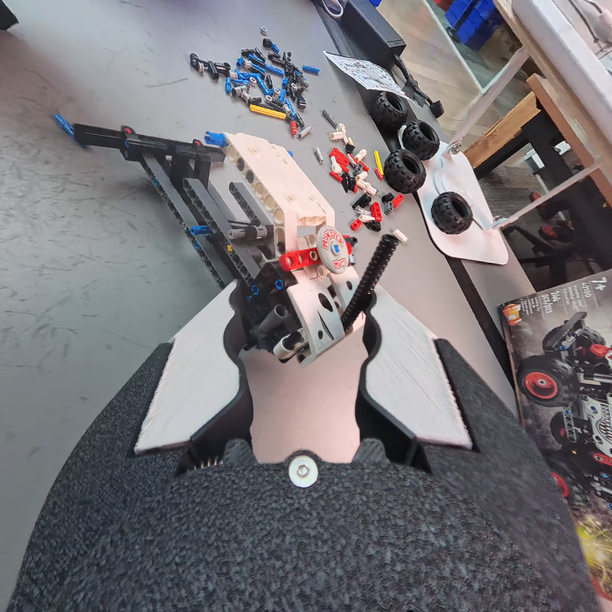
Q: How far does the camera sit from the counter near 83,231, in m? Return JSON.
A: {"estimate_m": 0.162}
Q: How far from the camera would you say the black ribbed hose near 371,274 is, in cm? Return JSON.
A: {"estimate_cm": 11.1}
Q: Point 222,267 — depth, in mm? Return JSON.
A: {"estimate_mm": 154}
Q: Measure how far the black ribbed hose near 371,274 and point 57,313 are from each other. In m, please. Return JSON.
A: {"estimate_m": 0.170}
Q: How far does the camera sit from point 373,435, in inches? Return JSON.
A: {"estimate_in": 2.9}
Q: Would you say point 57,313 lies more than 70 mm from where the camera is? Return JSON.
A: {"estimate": true}
